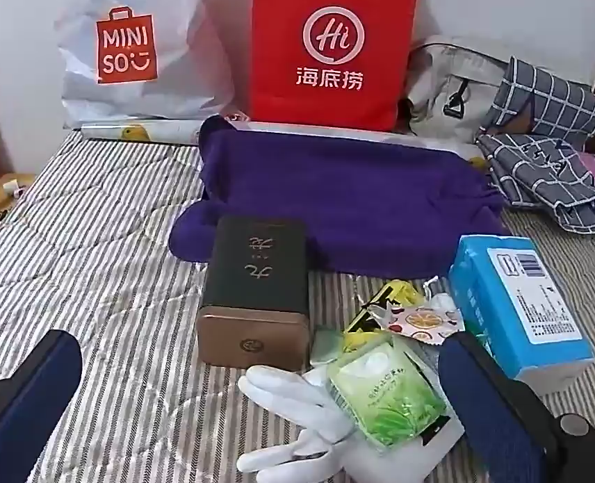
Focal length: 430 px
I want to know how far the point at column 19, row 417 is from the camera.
6.8 cm
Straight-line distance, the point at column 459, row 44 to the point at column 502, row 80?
8.5 cm
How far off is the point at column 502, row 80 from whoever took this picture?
55.2 cm
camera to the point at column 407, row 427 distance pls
25.1 cm
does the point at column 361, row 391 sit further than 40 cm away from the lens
no
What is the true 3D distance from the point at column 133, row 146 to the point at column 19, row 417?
54.6 cm
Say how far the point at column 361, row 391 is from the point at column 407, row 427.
3.9 cm
